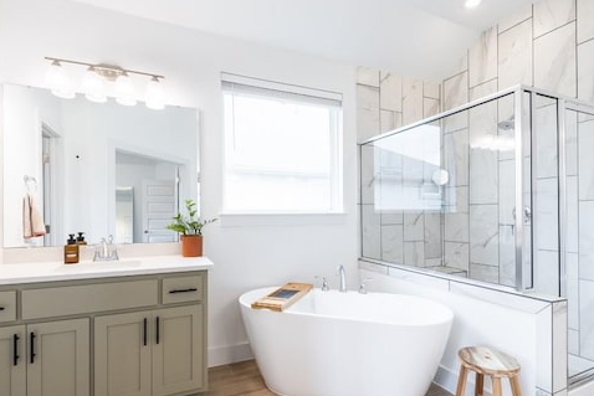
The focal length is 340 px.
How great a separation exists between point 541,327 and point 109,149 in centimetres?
279

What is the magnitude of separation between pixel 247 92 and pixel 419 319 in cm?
216

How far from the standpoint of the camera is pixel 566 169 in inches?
86.3

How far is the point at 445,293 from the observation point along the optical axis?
230 centimetres

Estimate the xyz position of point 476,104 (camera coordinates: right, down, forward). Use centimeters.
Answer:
(116, -60, 225)

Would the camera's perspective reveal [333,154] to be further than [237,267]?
Yes

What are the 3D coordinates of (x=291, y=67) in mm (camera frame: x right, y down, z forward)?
(-50, -1107, 2965)

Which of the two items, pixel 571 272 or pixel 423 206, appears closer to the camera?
pixel 571 272

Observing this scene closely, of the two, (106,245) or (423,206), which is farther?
(423,206)

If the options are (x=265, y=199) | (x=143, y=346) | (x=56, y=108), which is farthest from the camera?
(x=265, y=199)

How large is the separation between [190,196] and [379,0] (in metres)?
2.12

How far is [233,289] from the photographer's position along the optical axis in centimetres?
266

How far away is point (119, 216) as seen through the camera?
2338 mm

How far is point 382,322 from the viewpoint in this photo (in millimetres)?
1872

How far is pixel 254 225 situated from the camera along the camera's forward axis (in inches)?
109

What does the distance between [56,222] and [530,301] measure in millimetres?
2843

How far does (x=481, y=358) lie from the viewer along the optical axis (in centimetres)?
178

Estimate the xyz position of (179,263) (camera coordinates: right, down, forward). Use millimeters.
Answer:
(-730, 413, 2095)

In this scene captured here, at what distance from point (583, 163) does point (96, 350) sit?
10.8 feet

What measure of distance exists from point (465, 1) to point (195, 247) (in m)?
2.88

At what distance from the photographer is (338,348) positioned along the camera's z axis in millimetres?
1947

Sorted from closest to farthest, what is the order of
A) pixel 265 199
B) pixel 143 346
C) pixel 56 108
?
pixel 143 346, pixel 56 108, pixel 265 199

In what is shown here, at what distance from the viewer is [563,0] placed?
2.70 meters
